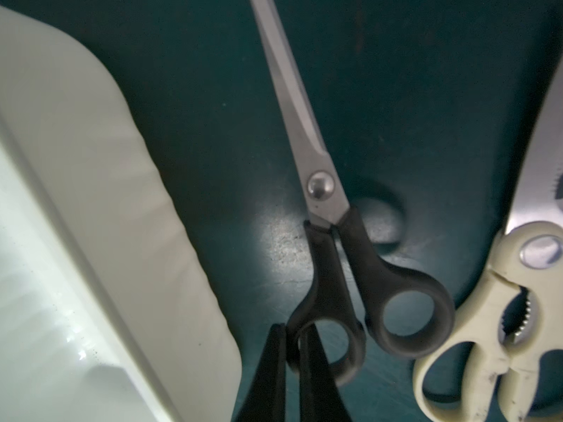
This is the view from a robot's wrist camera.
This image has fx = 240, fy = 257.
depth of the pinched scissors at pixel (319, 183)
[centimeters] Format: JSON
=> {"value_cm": 8.9}
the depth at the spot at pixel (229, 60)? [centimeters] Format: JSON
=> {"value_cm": 10.8}
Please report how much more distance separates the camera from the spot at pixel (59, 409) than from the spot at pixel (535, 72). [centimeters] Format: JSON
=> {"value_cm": 7.9}
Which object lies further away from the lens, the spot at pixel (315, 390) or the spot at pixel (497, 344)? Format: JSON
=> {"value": "spot at pixel (497, 344)"}
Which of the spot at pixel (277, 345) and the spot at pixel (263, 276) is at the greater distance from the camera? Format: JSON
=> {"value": "spot at pixel (263, 276)"}
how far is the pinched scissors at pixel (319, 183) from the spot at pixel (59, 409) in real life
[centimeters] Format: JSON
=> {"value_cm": 24.4}
